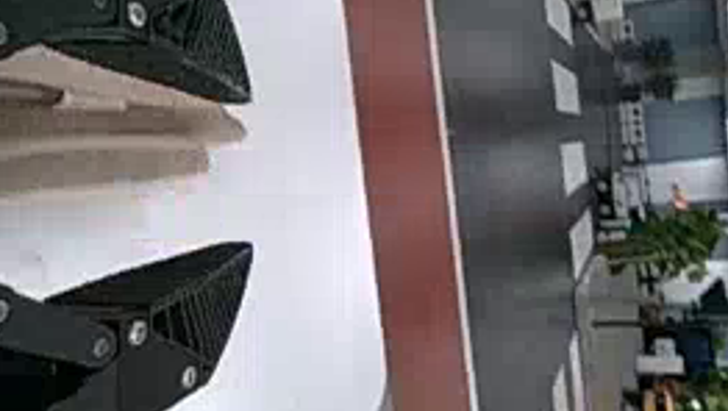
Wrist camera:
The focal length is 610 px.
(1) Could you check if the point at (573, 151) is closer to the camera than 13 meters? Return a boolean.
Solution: true
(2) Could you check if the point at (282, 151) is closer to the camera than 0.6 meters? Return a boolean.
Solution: true
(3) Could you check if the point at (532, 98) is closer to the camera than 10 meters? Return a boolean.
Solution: true
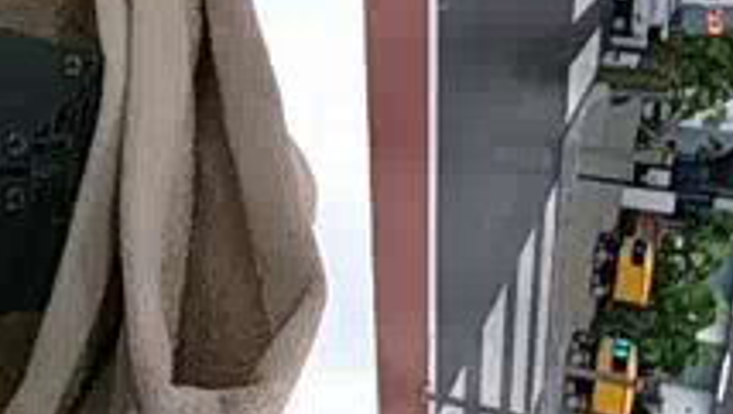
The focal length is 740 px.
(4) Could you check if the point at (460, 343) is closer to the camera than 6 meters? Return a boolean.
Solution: true
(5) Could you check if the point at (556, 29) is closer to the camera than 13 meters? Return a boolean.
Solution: true
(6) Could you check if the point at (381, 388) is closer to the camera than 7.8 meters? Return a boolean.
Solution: true
